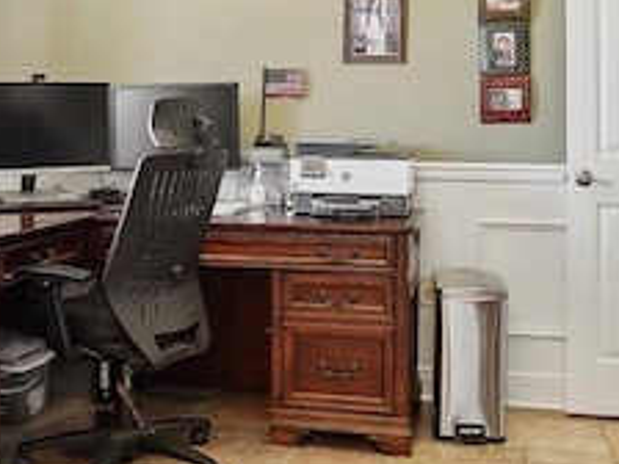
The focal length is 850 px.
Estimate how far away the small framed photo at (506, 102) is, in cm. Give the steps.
Edge pixels: (479, 99), (533, 99)
Physical span ~ 22.0 cm
Span in pixels = 533 - 479 = 54 px
Depth = focal length * physical span / span in pixels = 850 * 22.0 / 54 = 346.3 cm
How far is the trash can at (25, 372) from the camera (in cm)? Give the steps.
Edge pixels: (14, 331), (14, 425)
Physical span ~ 33.6 cm
Span in pixels = 425 - 331 = 94 px
Depth = focal length * physical span / span in pixels = 850 * 33.6 / 94 = 303.8 cm
